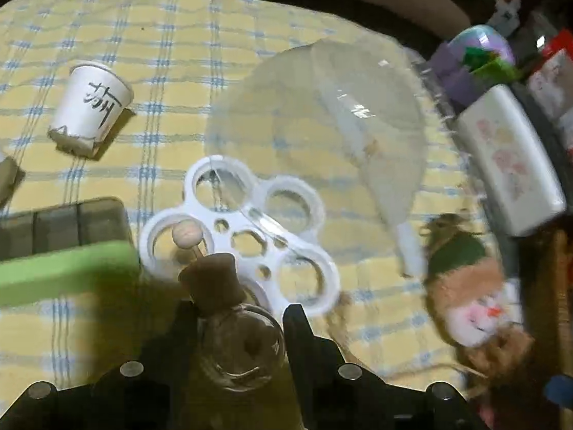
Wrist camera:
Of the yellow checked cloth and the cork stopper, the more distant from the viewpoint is the yellow checked cloth.
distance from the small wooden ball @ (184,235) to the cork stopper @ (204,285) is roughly 3.4 centimetres
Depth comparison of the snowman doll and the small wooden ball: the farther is the snowman doll.
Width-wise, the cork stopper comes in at 2.0 centimetres.
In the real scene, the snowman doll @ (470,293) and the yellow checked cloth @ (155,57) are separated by 30.7 centimetres, point to point.
